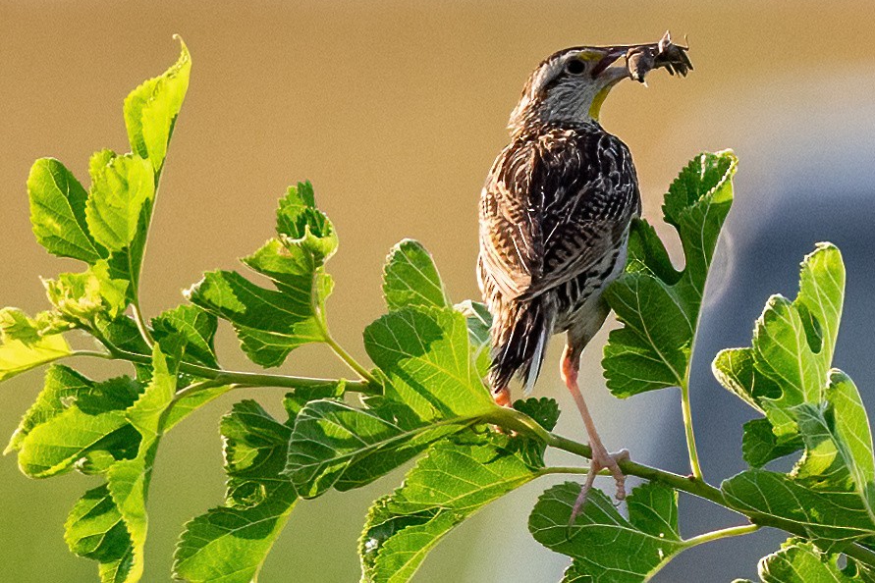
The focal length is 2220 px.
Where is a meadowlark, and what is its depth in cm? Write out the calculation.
Pixel: (560, 221)
Endpoints: (574, 515), (584, 48)
Size in pixels = sqrt((584 - 574)**2 + (515 - 48)**2) = 467 px
Actual size ~ 25.3 cm
Distance from the camera = focal length * actual size / size in pixels = 2220 * 25.3 / 467 = 120.3 cm
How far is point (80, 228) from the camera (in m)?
0.78
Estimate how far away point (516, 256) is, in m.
1.17
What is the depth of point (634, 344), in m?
0.82
